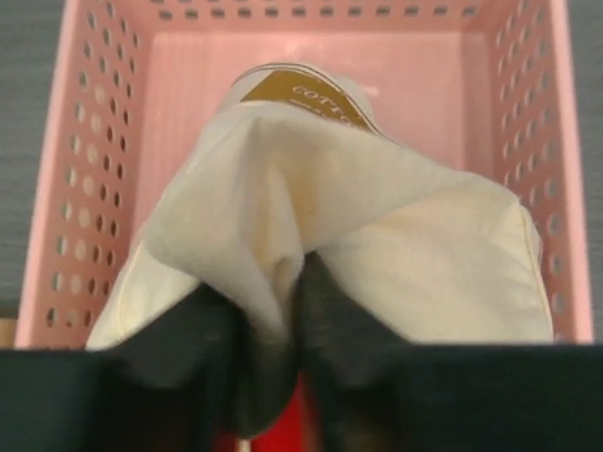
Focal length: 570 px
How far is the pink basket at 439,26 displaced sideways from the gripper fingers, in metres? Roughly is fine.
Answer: 0.09 metres to the right
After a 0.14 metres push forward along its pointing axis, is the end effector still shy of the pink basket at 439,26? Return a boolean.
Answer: true
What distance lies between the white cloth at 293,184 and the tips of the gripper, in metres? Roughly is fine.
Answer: 0.04 metres
